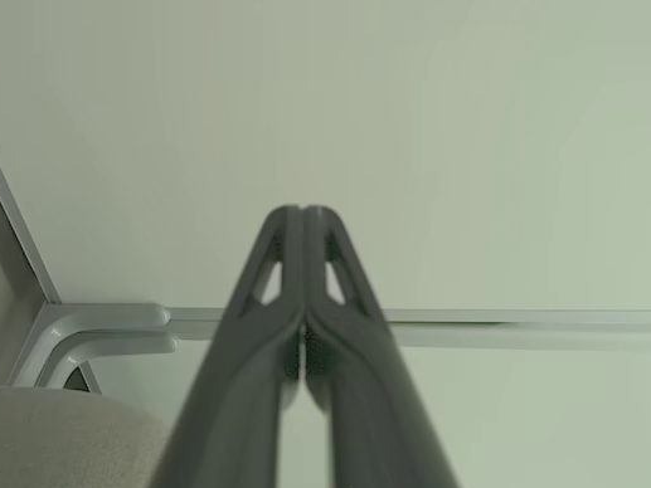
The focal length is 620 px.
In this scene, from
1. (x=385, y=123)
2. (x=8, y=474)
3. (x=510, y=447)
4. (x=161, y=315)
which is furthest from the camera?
(x=510, y=447)

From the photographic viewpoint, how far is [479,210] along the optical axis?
31.26 inches

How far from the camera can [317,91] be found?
2.257 feet

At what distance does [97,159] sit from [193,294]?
25.5 cm

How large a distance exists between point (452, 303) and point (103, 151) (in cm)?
52.8

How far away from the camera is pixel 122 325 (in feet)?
3.019

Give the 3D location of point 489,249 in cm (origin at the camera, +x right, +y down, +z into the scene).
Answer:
(22.0, 0.7, 83.4)

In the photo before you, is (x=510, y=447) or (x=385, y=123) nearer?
(x=385, y=123)

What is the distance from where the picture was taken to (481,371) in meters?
0.981

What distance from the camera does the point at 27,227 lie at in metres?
0.801

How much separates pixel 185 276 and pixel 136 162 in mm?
196

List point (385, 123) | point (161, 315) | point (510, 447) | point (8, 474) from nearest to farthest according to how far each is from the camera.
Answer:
point (8, 474) → point (385, 123) → point (161, 315) → point (510, 447)

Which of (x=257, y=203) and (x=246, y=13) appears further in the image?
(x=257, y=203)

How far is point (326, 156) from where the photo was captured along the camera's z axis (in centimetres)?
74.3

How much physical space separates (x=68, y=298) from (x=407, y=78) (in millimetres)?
586

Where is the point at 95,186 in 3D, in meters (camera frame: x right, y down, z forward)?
(-0.296, -0.075, 0.763)

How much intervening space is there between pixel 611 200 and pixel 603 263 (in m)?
0.106

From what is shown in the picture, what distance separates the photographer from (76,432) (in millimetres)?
650

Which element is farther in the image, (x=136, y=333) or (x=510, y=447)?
(x=510, y=447)

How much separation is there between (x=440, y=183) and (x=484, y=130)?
85 mm

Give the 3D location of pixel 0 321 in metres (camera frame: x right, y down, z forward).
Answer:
(-0.510, 0.122, 0.919)

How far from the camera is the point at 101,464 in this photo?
0.619 metres

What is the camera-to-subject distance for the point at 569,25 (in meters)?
0.638
